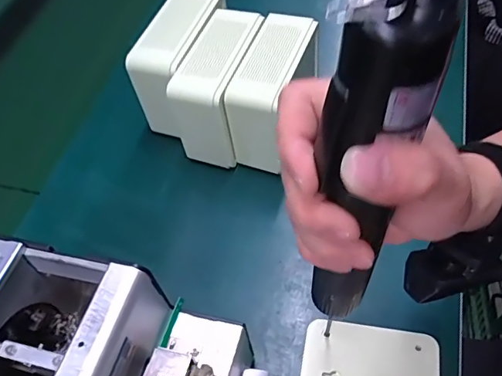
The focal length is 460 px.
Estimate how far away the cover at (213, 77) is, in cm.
50.4
